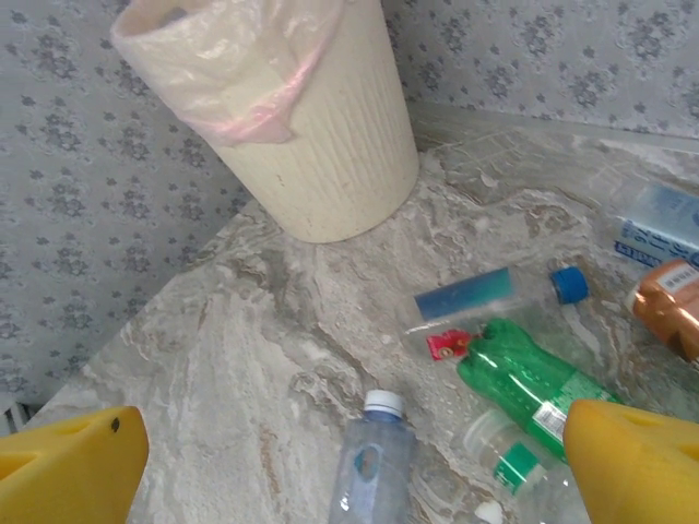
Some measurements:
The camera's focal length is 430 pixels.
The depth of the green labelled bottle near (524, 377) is 305 millimetres.
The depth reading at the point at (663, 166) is 440 millimetres.
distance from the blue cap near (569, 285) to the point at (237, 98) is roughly 331 millimetres
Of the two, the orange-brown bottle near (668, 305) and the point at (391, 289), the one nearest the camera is the orange-brown bottle near (668, 305).
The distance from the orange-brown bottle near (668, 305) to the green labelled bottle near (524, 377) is 114 millimetres.
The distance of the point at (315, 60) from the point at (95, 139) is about 361 millimetres.
